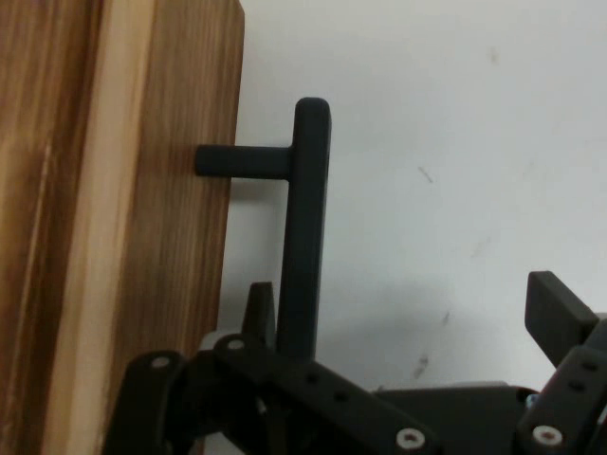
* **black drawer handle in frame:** yes
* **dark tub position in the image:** not in view
